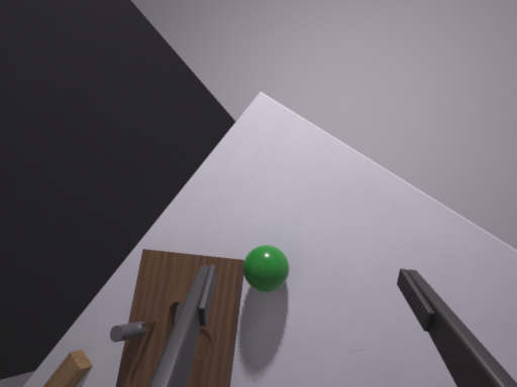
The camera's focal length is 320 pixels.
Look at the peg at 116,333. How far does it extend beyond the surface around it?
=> 0.045 meters
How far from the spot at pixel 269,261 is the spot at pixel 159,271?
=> 0.179 meters
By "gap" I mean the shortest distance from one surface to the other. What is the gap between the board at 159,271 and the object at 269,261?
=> 0.013 meters
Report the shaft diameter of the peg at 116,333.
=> 0.020 meters
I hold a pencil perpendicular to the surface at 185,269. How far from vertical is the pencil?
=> 0 deg
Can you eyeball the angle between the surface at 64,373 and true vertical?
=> 90 deg
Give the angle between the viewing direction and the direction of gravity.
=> 25 deg
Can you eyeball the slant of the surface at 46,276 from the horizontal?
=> 90 deg
